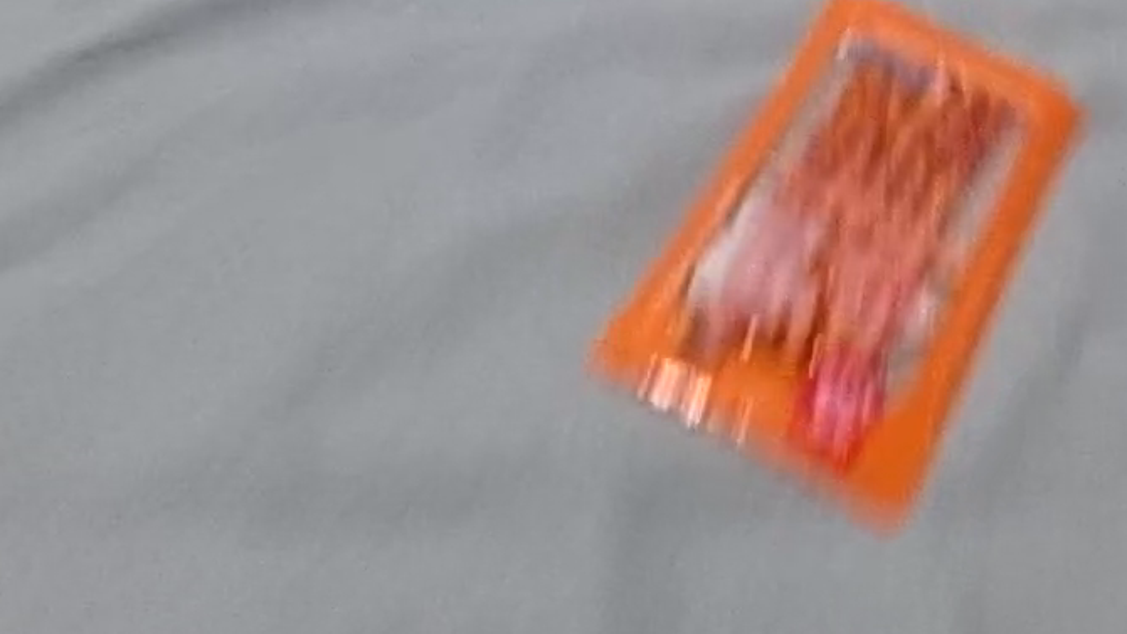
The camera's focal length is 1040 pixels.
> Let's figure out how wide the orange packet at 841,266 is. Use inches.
2.5 inches
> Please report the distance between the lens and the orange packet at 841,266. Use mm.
203 millimetres
